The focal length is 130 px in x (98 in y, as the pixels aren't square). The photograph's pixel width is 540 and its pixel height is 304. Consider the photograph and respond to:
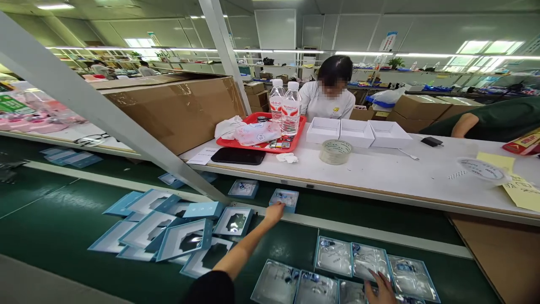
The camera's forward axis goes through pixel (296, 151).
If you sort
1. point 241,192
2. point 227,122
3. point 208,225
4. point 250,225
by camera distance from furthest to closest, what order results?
1. point 241,192
2. point 250,225
3. point 208,225
4. point 227,122

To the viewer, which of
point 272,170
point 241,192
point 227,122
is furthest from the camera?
point 241,192

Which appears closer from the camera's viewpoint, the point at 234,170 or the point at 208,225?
the point at 234,170

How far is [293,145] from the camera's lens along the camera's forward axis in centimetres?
44.1

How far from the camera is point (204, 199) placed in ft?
2.642

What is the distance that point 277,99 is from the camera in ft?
1.475

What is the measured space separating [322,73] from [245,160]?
72.0 centimetres

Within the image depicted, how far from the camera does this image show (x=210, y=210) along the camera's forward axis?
594mm

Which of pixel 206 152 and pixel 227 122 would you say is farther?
pixel 227 122

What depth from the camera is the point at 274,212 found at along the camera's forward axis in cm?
53.0

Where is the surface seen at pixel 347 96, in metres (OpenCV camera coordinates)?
(0.359, -0.518, 0.934)

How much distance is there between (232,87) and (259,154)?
333 millimetres

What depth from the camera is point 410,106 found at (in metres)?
1.847

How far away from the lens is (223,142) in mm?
440

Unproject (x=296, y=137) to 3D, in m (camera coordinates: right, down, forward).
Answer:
(0.001, -0.066, 0.482)

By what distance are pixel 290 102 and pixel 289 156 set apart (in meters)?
0.218

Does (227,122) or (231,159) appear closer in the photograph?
(231,159)

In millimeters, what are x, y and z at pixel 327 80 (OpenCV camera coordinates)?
(170, -520, 733)

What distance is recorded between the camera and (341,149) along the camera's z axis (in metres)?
0.436

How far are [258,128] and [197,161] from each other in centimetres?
22.8

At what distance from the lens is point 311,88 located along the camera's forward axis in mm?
889

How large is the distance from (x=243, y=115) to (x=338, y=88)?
592 millimetres

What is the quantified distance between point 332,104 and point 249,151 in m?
0.796
